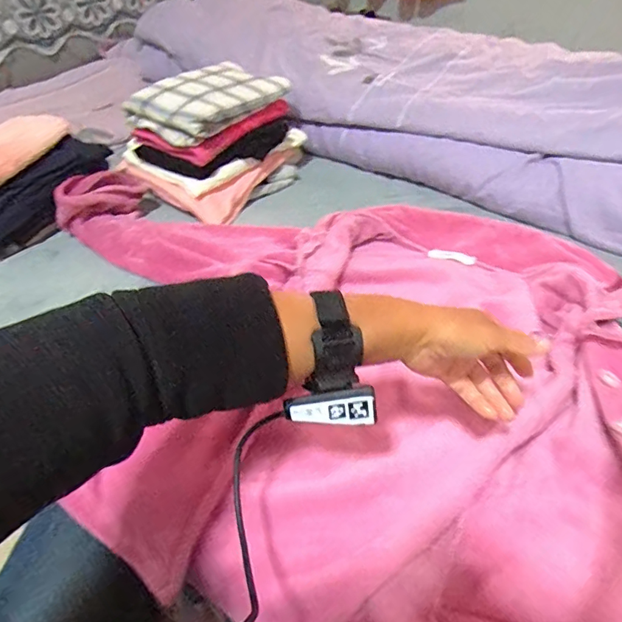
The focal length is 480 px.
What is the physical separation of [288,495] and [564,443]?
271mm

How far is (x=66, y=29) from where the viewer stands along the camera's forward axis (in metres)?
1.302

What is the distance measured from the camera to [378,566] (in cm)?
40.4

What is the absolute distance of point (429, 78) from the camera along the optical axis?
3.143 feet

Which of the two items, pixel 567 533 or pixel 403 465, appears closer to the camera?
pixel 567 533

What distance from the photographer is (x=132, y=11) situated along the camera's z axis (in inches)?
57.07

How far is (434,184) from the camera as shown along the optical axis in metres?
0.889

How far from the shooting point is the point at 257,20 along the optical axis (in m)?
1.220

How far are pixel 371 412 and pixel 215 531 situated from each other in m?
0.208

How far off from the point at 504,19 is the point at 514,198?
168.7 centimetres

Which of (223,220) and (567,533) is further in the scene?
(223,220)

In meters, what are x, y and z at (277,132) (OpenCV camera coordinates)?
(-0.063, -0.340, 0.921)

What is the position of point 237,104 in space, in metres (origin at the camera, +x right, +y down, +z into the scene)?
(-0.125, -0.349, 0.816)

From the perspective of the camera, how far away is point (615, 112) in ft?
2.645

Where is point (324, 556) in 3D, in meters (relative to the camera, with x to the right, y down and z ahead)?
(0.011, 0.215, 0.423)

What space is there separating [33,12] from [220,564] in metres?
1.383

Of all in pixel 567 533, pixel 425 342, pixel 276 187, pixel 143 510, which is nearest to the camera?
pixel 425 342

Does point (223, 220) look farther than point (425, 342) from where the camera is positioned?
Yes

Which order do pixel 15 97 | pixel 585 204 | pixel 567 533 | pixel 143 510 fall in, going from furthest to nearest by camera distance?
pixel 15 97 > pixel 585 204 > pixel 143 510 > pixel 567 533

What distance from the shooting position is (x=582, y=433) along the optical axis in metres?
0.465

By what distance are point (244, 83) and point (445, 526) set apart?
782 millimetres

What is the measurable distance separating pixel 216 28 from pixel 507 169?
0.830 metres

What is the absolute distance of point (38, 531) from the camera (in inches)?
19.60
